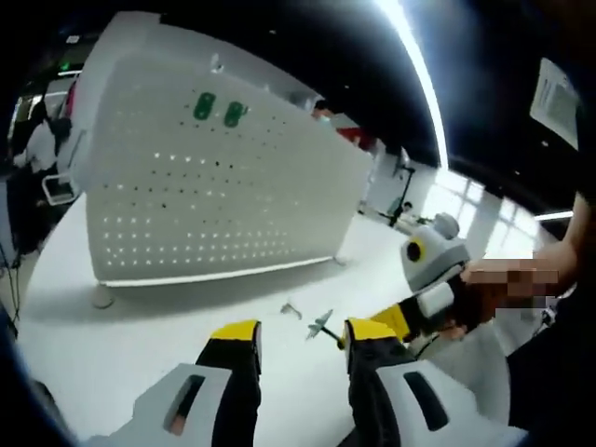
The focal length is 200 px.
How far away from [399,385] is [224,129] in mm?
344

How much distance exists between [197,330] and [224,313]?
65mm

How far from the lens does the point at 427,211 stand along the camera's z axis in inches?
169.44

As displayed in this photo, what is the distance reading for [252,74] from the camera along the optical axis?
7.153 ft

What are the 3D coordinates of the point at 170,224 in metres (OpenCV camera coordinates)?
(-0.214, -0.005, 0.276)

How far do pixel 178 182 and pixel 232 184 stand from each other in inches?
3.84

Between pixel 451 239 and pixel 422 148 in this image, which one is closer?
pixel 451 239

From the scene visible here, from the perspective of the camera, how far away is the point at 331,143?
1.461 feet

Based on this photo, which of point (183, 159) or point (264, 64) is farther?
point (264, 64)

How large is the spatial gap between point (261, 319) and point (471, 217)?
17.751 ft

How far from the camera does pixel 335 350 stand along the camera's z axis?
0.300m

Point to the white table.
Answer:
(121, 335)

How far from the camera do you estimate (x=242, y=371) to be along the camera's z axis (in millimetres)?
62

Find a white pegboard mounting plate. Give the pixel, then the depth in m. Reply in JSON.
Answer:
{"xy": [214, 196], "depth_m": 0.313}

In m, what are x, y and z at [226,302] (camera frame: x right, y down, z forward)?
(-0.138, 0.138, 0.333)

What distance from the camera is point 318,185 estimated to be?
0.483 m

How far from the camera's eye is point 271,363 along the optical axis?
241mm

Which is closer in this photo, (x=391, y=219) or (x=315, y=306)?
(x=315, y=306)

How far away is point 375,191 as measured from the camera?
15.768 feet
